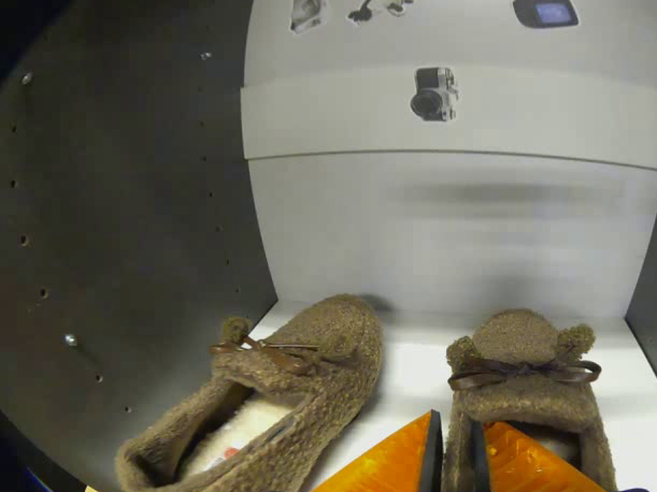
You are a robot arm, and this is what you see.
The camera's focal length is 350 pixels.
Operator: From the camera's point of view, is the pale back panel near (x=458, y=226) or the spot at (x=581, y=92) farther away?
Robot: pale back panel near (x=458, y=226)
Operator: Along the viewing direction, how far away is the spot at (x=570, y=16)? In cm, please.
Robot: 15.5
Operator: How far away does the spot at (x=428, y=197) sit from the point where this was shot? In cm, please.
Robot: 25.3
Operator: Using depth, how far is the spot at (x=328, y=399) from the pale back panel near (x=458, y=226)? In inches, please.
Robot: 6.8
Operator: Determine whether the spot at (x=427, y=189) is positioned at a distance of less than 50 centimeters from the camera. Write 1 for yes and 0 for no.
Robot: 1
